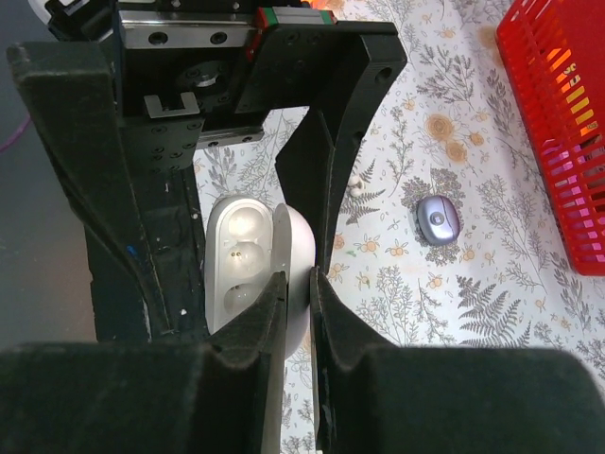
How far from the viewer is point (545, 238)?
49.5 cm

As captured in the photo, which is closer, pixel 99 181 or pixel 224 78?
pixel 99 181

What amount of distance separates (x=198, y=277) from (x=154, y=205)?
10.2cm

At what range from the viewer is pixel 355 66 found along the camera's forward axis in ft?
0.48

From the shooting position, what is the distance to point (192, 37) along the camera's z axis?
0.12 meters

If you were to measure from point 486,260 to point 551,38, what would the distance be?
0.944 feet

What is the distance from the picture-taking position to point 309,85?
6.43 inches

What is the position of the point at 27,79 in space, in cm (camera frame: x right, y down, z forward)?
(-6.7, -3.7, 9.0)

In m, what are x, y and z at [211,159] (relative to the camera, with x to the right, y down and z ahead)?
(-0.114, -0.089, 0.460)

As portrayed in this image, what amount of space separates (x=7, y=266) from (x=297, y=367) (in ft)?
1.12

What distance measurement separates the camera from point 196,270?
43.3 cm

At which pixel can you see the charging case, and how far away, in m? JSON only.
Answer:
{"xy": [235, 270], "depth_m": 0.149}

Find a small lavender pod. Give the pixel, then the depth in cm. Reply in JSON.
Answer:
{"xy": [438, 218], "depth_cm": 45.2}

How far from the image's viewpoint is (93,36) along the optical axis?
0.33m

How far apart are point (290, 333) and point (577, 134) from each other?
47.7cm

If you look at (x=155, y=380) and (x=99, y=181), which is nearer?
(x=155, y=380)

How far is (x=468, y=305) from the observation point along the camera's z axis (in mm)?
462

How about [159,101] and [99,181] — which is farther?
[159,101]

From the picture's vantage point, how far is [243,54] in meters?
0.14
